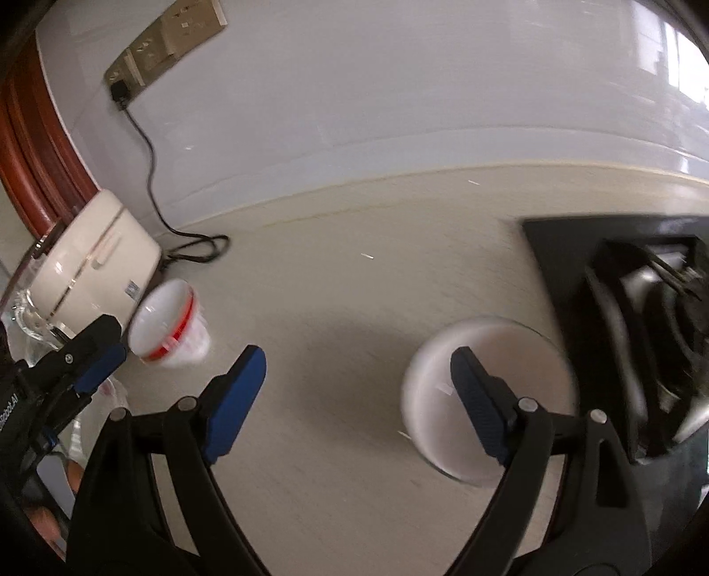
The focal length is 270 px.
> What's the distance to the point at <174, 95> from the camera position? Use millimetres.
Depth: 247 millimetres.
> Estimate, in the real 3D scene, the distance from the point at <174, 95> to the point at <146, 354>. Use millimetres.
I get 336 millimetres.
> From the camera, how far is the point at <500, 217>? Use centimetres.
It's about 28.8 centimetres away.
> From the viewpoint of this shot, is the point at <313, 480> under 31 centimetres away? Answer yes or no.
yes
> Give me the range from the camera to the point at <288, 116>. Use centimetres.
It's roughly 29.1 centimetres from the lens.
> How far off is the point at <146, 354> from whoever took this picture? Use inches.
About 8.3 inches.
